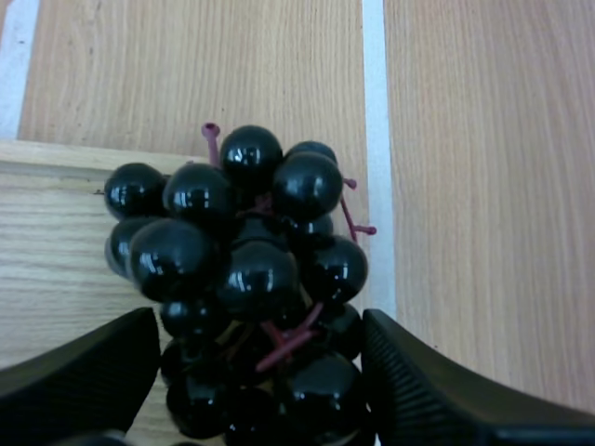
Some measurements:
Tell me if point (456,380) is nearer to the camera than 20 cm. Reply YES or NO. YES
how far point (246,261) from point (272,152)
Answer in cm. 3 cm
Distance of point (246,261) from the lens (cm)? 8 cm
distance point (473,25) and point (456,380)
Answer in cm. 19 cm
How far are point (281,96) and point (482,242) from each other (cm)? 12 cm
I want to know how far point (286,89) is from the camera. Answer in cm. 17 cm
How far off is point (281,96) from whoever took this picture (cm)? 17 cm
